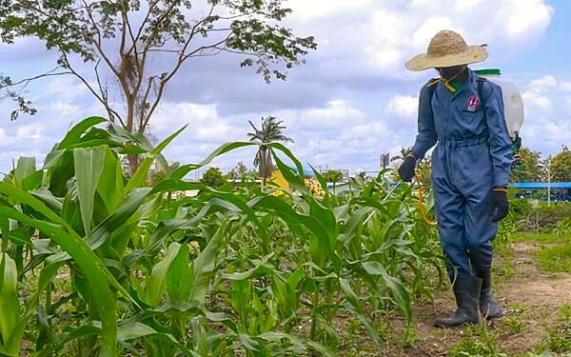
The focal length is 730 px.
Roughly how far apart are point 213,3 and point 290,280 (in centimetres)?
1741

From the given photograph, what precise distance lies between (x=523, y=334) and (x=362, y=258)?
1.25 metres

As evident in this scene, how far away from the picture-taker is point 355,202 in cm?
282

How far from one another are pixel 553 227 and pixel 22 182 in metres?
10.5

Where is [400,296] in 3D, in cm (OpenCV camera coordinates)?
(39, 41, 250)

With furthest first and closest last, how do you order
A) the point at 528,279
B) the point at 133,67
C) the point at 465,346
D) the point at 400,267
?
1. the point at 133,67
2. the point at 528,279
3. the point at 400,267
4. the point at 465,346

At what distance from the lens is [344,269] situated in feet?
9.82

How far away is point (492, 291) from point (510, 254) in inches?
86.4

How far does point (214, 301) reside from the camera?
12.2 feet

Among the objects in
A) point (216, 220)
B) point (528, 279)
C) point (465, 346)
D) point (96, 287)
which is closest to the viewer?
point (96, 287)

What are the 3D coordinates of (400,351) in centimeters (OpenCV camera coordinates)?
(47, 70, 296)

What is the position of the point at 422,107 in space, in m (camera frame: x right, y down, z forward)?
(0.78, -0.41, 4.15)

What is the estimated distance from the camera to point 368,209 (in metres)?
2.80

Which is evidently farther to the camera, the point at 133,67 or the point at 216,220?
the point at 133,67

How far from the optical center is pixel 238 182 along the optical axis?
16.1 feet

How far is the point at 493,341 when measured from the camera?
333 cm

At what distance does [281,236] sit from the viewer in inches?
160

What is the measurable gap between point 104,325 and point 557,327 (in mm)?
2752

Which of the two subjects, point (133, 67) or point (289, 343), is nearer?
point (289, 343)

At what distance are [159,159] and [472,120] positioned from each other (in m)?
2.24

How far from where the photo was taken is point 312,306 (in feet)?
9.23

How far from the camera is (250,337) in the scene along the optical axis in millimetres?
2107

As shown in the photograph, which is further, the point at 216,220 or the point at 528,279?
the point at 528,279
